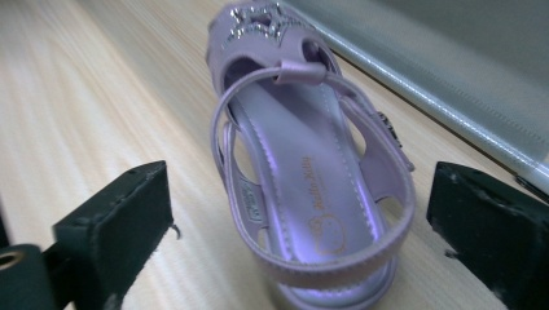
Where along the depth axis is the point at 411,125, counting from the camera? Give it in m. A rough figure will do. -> 0.16 metres or so.
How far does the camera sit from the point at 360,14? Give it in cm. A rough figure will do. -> Estimated at 21 centimetres.
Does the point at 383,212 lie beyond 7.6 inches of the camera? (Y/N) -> N
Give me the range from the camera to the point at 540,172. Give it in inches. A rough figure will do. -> Approximately 5 inches.
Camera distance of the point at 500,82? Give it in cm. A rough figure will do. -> I'd say 17 centimetres.
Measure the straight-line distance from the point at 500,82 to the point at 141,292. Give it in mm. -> Roughly 226 millimetres in a straight line.
